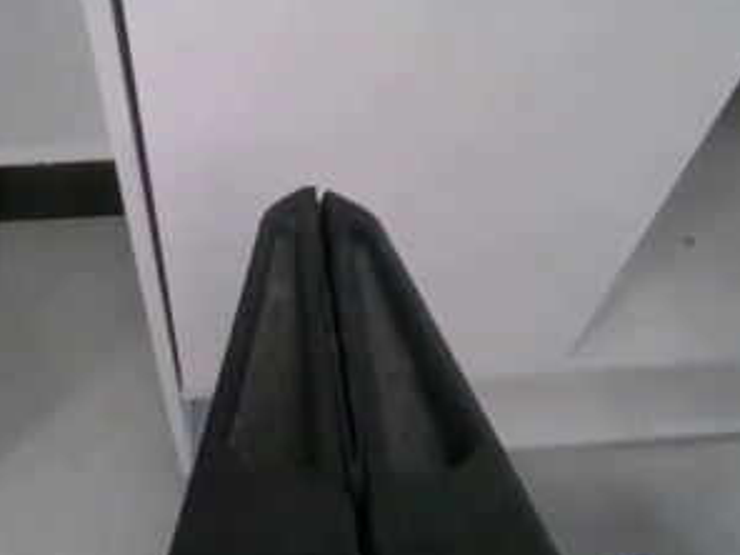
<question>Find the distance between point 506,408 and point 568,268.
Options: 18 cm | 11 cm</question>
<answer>18 cm</answer>
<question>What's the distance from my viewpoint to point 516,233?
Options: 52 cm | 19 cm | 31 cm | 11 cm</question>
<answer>31 cm</answer>
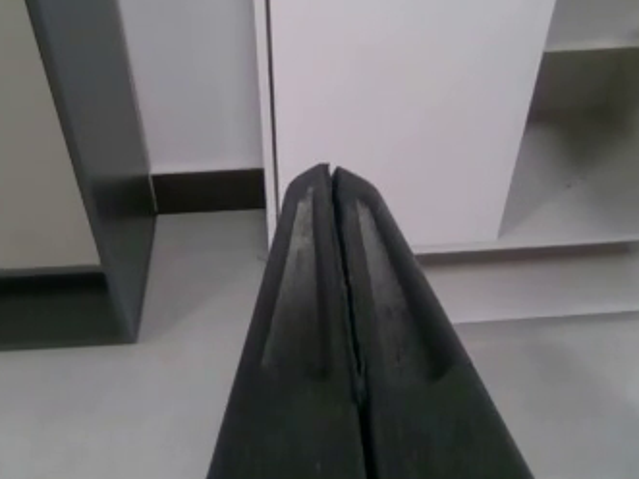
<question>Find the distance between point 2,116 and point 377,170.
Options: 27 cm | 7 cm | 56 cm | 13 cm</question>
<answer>27 cm</answer>
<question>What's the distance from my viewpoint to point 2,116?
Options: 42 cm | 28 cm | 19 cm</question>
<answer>42 cm</answer>
